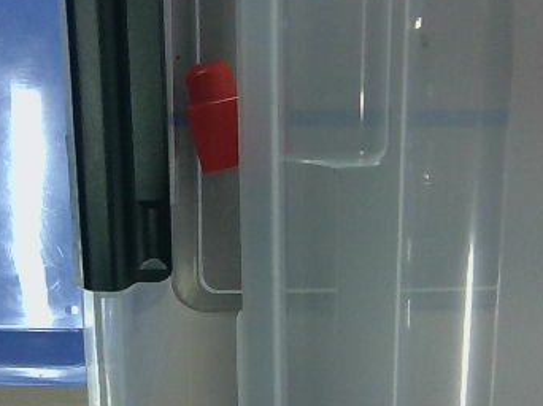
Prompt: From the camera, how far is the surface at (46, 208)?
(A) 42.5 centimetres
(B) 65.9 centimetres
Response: (A) 42.5 centimetres

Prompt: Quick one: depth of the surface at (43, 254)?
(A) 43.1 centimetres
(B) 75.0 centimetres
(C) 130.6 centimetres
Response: (A) 43.1 centimetres

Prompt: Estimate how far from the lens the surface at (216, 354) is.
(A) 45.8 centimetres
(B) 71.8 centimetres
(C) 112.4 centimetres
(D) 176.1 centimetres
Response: (A) 45.8 centimetres

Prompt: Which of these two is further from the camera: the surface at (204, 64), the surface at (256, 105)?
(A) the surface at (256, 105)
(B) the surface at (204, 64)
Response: (B) the surface at (204, 64)

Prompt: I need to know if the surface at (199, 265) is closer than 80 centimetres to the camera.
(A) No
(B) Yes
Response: (B) Yes

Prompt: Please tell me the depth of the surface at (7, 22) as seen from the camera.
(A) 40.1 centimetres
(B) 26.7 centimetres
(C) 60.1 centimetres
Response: (A) 40.1 centimetres

